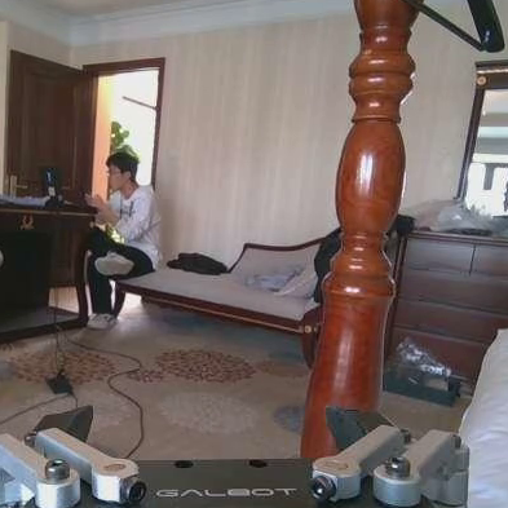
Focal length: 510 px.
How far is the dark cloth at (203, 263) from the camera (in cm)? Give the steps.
Actual size ≈ 41.9 cm
Edges: (176, 259), (226, 268)
Size in pixels = √((226 − 176)² + (268 − 259)²) = 51 px
Depth = focal length × actual size ÷ size in pixels = 510 × 41.9 ÷ 51 = 419.0 cm
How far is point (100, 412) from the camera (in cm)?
215.6
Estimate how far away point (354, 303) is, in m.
0.626
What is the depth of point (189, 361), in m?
2.998
